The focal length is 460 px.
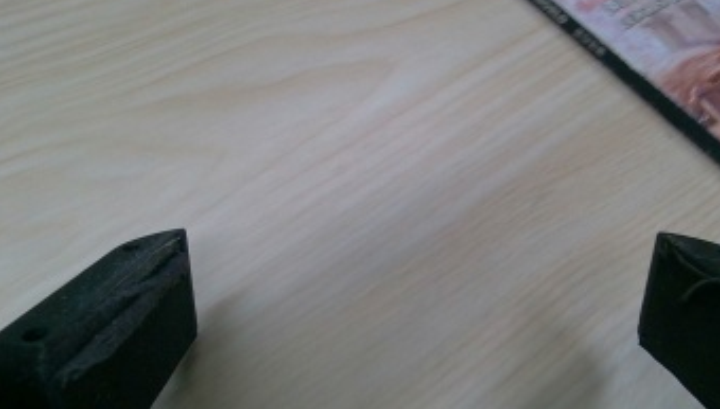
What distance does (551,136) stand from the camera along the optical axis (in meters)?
0.130

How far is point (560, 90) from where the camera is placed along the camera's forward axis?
138mm

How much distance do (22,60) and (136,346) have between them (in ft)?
0.368

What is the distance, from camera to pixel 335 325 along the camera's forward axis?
10.2cm

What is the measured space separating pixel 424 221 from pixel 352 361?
39 mm

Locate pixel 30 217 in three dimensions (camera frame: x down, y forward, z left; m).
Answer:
(0.003, 0.112, 0.079)

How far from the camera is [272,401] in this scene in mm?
94

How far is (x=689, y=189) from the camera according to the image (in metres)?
0.123

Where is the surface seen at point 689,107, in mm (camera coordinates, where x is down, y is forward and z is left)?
(-28, 130, -95)

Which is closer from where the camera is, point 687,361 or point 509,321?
point 687,361

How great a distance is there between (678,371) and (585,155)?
6.8cm

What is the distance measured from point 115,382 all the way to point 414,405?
0.058 metres

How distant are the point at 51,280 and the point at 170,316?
0.047 meters

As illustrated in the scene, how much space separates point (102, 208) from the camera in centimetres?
11.3

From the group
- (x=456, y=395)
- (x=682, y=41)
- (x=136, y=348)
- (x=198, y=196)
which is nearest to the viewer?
(x=136, y=348)

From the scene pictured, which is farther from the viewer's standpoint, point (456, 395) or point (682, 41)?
point (682, 41)

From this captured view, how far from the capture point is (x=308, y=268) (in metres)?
0.108

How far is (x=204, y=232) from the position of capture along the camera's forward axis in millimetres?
112

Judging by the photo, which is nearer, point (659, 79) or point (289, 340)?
point (289, 340)

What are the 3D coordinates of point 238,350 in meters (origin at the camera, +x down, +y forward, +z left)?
(0.031, 0.099, 0.026)

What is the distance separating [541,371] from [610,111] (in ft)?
0.270

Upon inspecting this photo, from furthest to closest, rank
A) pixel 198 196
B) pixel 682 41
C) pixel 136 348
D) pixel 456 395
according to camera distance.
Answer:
pixel 682 41 → pixel 198 196 → pixel 456 395 → pixel 136 348

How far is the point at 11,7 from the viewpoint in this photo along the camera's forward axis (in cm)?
14.5
